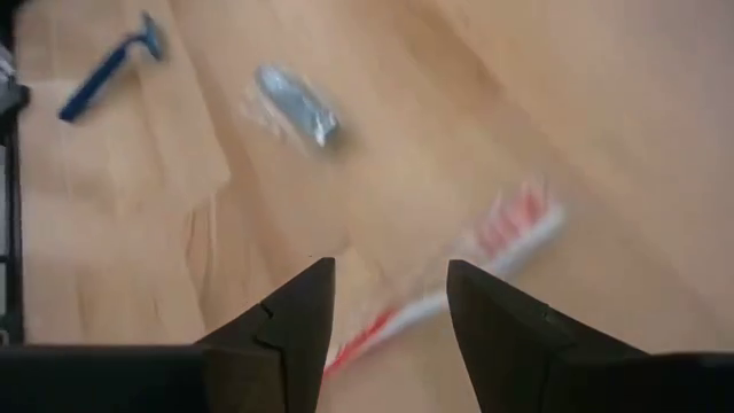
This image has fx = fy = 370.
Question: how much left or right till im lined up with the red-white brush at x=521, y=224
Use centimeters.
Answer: 5.1 centimeters right.

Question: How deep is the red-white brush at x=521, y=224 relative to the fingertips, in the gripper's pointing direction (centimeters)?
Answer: ~3.7 centimeters.

